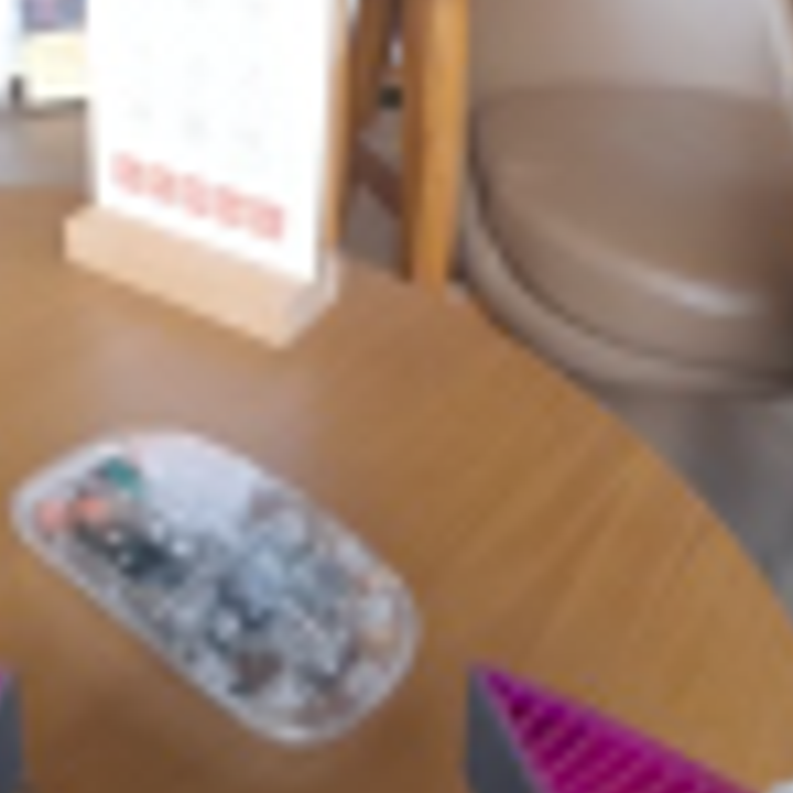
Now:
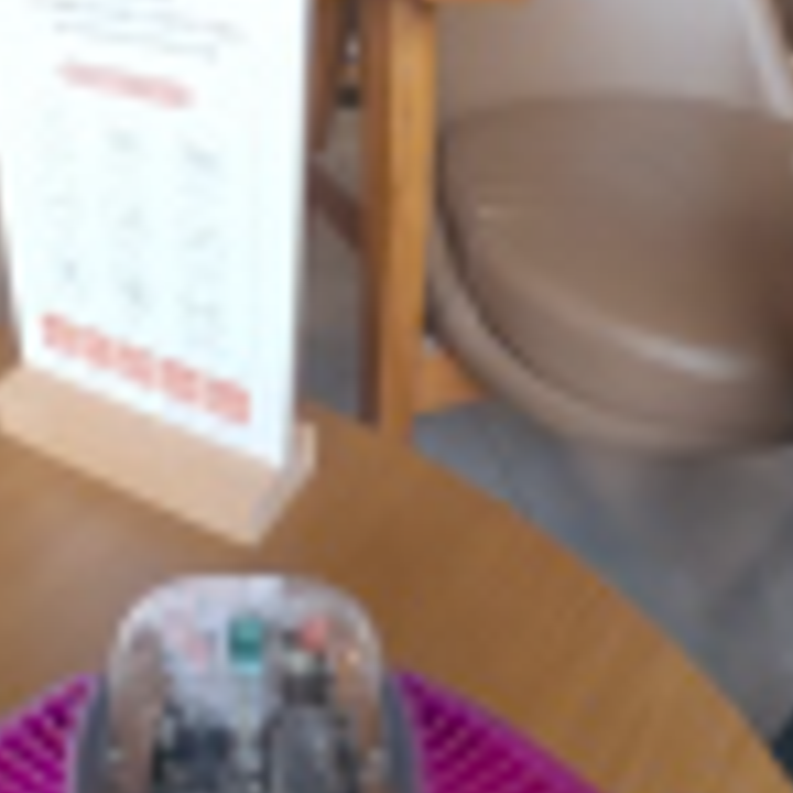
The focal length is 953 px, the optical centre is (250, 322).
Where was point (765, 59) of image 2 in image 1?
[785, 53]
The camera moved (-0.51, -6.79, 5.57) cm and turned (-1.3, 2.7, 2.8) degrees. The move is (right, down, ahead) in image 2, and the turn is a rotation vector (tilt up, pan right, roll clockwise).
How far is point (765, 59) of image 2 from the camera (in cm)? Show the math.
Same point in image 1: (785, 53)
Lens distortion: too large to triangulate
Estimated depth: about 92.5 cm
